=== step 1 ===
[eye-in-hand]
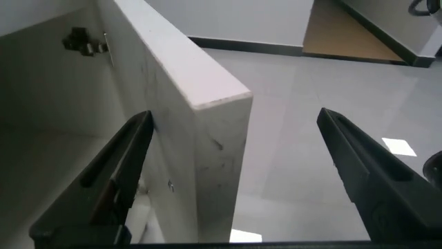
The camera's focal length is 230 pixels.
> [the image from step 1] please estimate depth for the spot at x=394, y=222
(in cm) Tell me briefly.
Approximately 6.8 cm.
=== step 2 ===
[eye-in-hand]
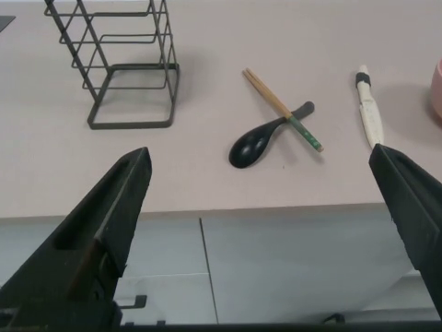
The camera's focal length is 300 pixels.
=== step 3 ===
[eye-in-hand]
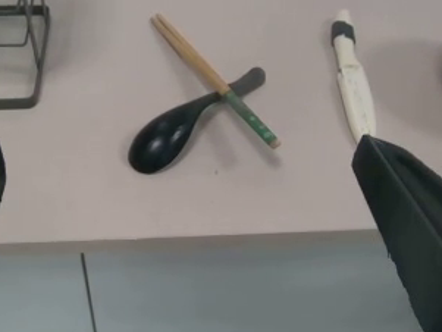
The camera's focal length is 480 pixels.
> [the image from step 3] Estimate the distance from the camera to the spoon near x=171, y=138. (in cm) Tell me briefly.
It's about 35.9 cm away.
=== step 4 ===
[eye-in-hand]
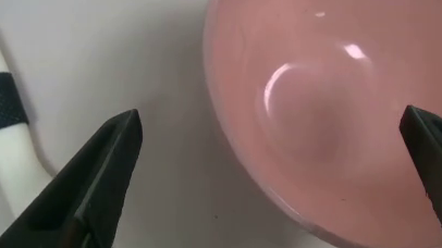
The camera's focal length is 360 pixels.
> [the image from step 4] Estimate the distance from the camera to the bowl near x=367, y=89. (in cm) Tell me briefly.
It's 20.1 cm away.
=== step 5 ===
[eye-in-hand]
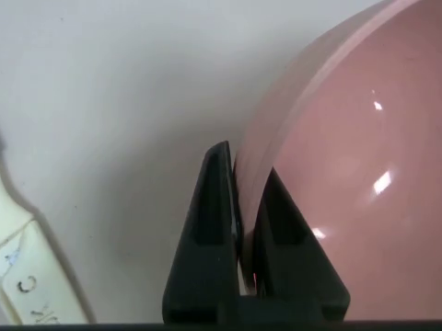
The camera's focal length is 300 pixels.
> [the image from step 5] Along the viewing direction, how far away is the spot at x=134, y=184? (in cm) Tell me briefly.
Roughly 15.8 cm.
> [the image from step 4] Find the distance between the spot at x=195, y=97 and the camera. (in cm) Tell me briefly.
The depth is 19.3 cm.
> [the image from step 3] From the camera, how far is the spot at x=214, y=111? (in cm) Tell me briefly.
It's roughly 41.9 cm from the lens.
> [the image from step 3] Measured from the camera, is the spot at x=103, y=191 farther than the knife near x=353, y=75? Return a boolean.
False
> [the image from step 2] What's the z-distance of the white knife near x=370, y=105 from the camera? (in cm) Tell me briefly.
Close to 43.0 cm.
